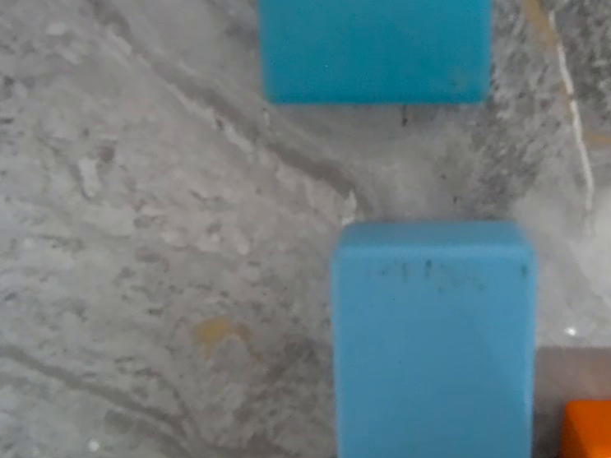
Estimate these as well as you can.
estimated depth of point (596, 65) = 73 millimeters
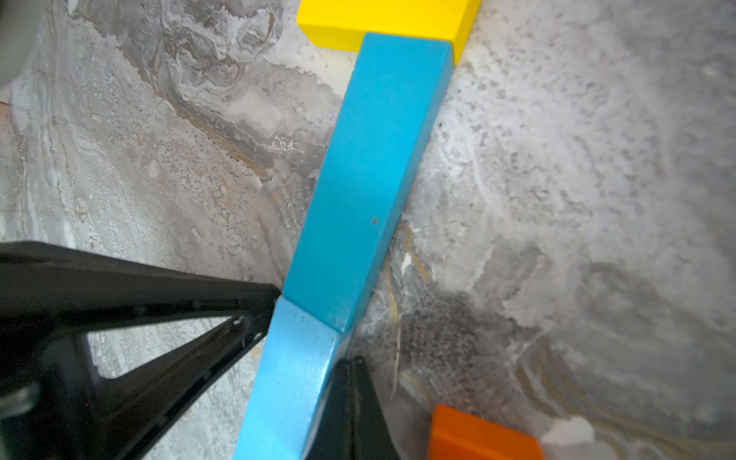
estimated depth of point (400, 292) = 92 millimeters
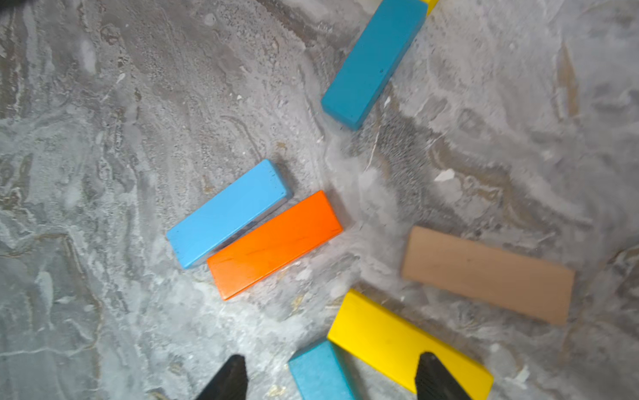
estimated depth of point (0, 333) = 236 millimeters
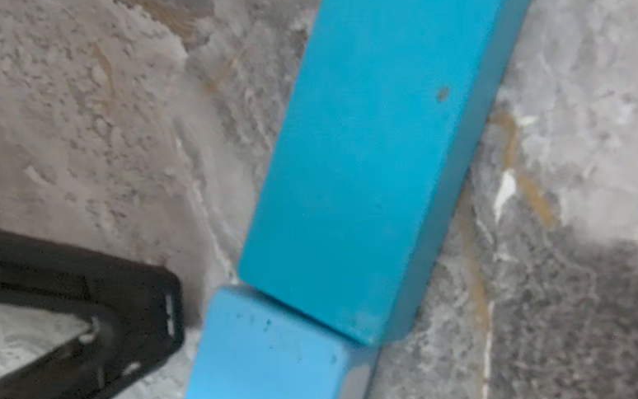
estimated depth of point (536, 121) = 88 millimeters
